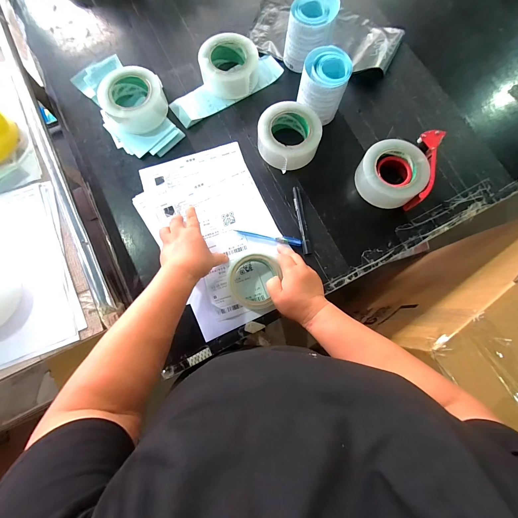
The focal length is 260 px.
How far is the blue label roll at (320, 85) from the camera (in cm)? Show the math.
Edge pixels: (348, 55), (321, 125)
Actual size across the view ≈ 15.1 cm
Size in pixels = √((348 - 321)² + (125 - 55)²) = 75 px
Depth = focal length · actual size / size in pixels = 260 · 15.1 / 75 = 52.3 cm
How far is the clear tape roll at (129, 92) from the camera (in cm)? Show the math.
Edge pixels: (97, 100), (167, 100)
Actual size across the view ≈ 14.4 cm
Size in pixels = 167 - 97 = 70 px
Depth = focal length · actual size / size in pixels = 260 · 14.4 / 70 = 53.5 cm
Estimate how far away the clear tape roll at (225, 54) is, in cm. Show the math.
Edge pixels: (228, 32), (228, 100)
Actual size across the view ≈ 14.6 cm
Size in pixels = 100 - 32 = 68 px
Depth = focal length · actual size / size in pixels = 260 · 14.6 / 68 = 55.8 cm
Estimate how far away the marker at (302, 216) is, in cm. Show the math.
Edge pixels: (295, 186), (307, 254)
Actual size across the view ≈ 13.8 cm
Size in pixels = √((307 - 295)² + (254 - 186)²) = 69 px
Depth = focal length · actual size / size in pixels = 260 · 13.8 / 69 = 52.0 cm
